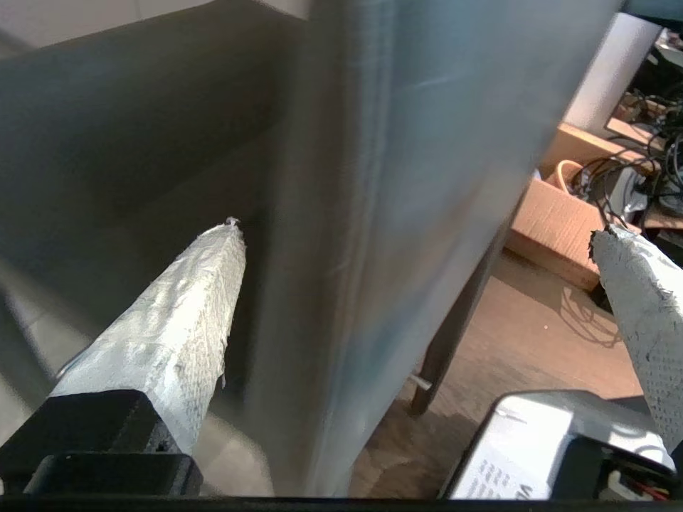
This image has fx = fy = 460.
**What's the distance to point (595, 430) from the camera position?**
21.9 inches.

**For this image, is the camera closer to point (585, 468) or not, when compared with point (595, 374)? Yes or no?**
Yes.

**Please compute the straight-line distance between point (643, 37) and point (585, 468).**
37.8 inches.

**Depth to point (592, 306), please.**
43.5 inches.

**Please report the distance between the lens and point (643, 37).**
38.7 inches.

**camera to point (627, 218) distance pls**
38.1 inches.

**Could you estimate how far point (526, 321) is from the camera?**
41.3 inches.

